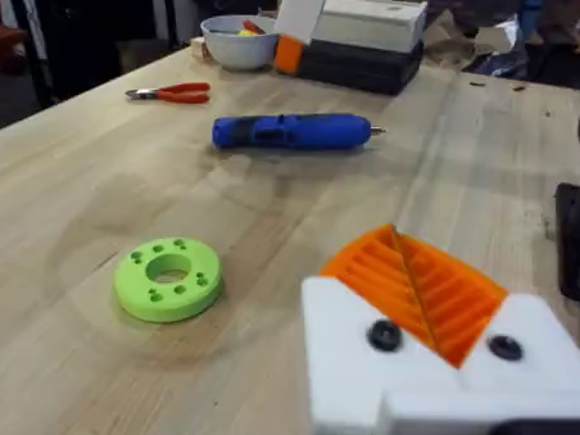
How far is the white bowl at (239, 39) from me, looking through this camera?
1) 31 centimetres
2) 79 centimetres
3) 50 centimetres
2
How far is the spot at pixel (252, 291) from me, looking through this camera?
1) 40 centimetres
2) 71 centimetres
1
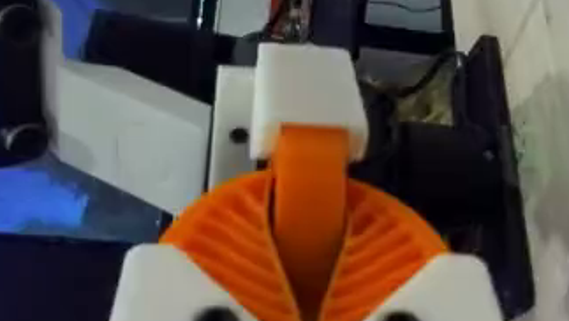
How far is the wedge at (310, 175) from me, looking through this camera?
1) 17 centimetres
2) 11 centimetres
1
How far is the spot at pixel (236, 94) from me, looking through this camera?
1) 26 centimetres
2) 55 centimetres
1
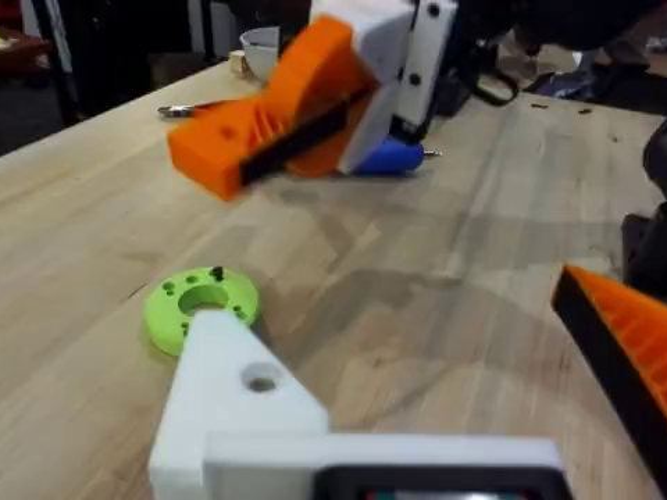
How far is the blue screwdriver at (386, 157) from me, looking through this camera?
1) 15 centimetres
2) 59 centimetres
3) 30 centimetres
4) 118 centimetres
2
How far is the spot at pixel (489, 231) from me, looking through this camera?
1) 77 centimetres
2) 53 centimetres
2
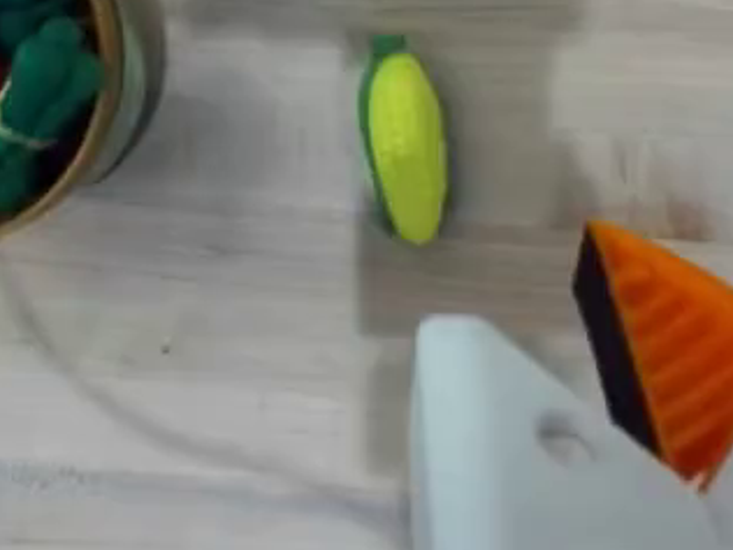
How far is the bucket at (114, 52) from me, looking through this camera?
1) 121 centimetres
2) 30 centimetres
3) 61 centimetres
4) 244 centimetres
2
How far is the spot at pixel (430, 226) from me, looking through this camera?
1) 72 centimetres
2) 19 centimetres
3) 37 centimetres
3
